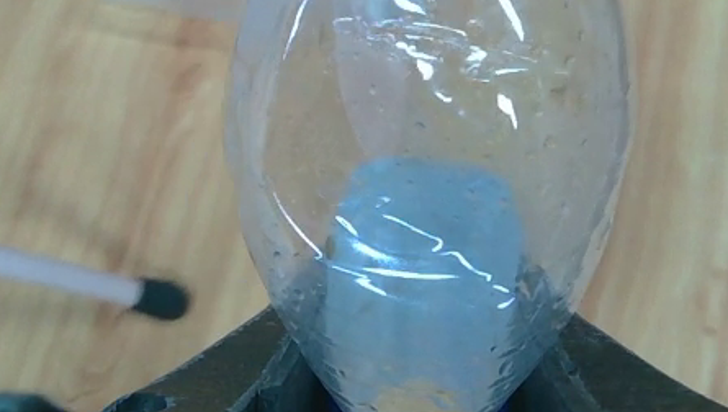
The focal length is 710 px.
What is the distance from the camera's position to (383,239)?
0.078m

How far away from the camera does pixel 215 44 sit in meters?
0.399

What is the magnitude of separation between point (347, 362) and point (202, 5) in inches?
12.38

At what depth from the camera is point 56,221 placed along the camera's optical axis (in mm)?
406

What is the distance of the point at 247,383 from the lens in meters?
0.084

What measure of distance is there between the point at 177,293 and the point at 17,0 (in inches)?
9.21

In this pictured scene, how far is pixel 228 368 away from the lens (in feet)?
0.293

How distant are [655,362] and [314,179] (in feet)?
0.824

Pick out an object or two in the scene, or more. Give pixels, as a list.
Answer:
- clear empty bottle (429, 129)

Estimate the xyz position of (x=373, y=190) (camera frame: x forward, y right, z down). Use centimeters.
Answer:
(7.8, 0.1, -0.2)

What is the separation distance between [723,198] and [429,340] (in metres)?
0.259

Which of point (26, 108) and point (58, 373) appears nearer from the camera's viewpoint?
point (58, 373)

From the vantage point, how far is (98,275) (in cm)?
33.6

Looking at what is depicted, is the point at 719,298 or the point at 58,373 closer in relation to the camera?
the point at 719,298

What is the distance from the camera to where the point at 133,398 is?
3.19 inches

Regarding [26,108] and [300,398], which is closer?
[300,398]

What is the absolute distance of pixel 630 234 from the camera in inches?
11.89

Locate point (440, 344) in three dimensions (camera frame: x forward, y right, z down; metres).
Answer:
(0.080, 0.009, 0.016)
